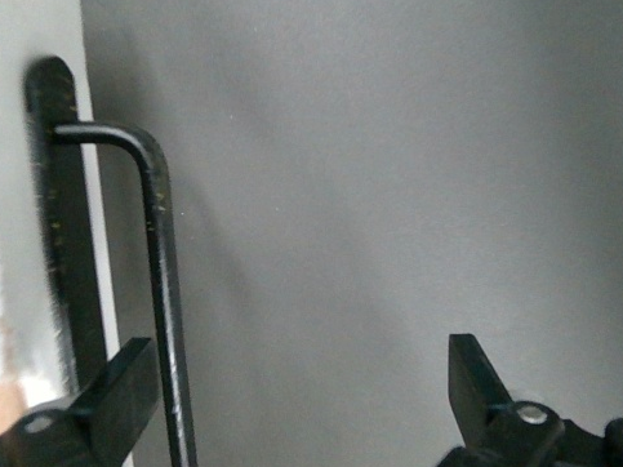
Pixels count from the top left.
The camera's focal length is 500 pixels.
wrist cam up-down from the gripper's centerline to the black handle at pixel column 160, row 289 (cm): up 2.3
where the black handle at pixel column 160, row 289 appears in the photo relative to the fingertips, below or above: above
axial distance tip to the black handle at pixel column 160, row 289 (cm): 1.3
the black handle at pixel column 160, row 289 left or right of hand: left
